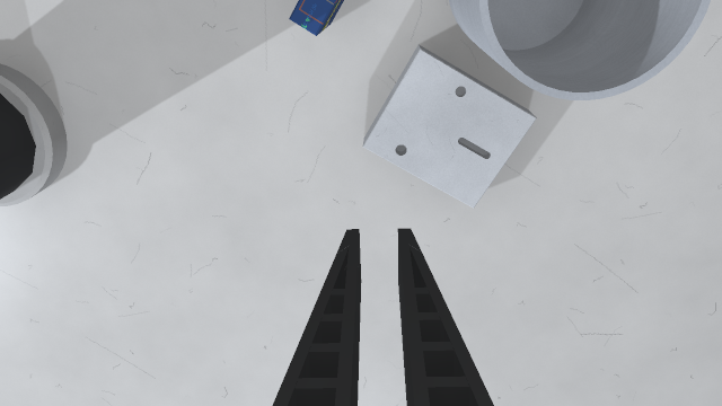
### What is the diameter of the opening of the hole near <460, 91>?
0.6cm

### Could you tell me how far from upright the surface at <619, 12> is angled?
0 deg

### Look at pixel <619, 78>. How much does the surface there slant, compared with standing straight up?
1 deg

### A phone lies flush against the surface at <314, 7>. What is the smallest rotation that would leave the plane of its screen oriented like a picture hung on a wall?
90 deg

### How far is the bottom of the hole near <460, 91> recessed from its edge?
0.5cm

